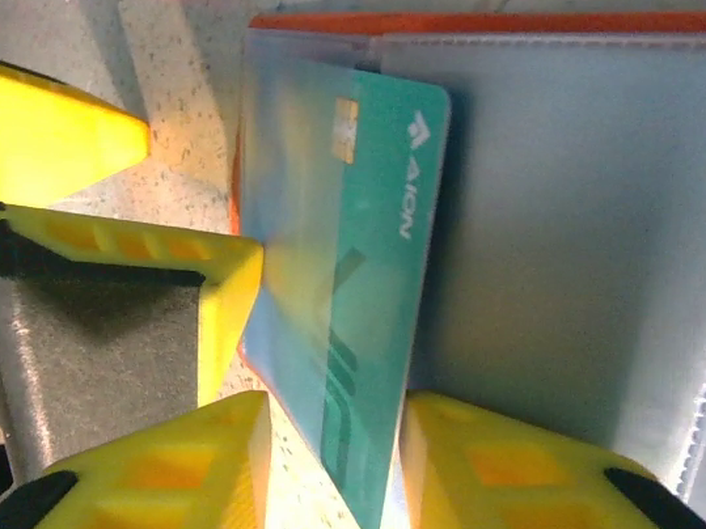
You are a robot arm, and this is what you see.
the teal credit card near (345,143) distance from fingertips: 2.0 inches
